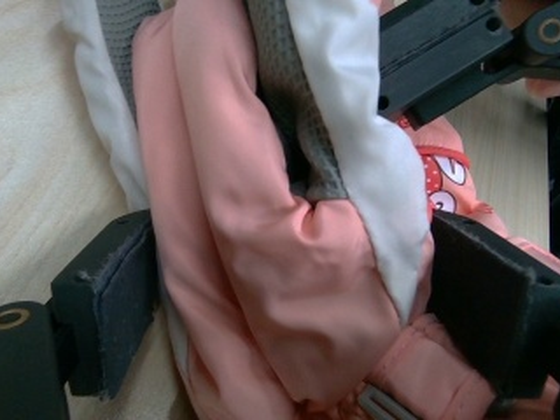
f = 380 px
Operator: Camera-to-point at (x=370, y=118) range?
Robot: 0.070m
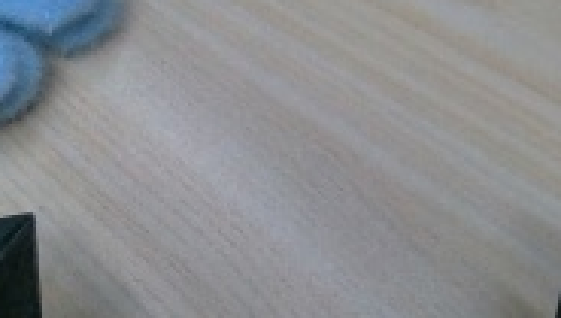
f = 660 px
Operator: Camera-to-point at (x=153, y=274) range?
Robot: 0.107m
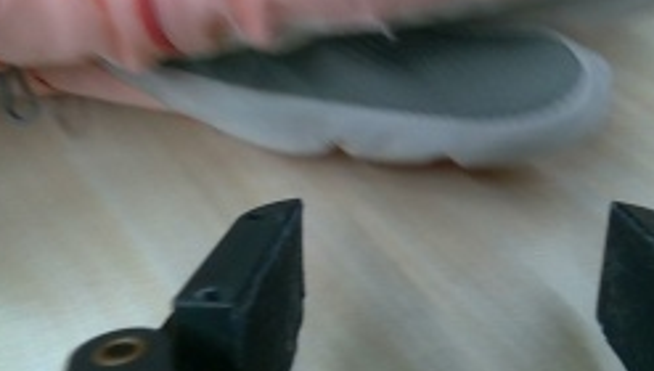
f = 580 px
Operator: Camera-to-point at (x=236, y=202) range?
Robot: 0.139m
